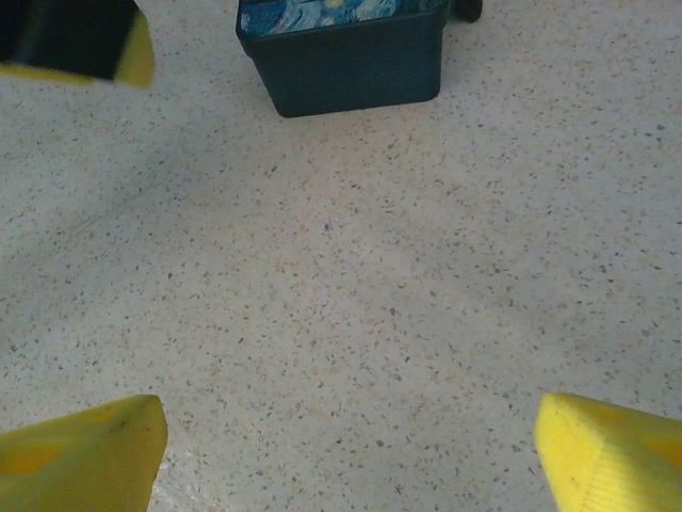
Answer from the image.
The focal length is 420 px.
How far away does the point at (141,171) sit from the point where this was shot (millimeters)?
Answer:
326 mm
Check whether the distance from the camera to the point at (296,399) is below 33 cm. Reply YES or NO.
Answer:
YES
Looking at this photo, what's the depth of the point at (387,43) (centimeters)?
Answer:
25.2 cm
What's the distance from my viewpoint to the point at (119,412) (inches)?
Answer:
3.2 in
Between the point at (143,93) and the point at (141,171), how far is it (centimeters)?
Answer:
8.1 cm
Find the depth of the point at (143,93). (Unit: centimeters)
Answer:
35.6 cm
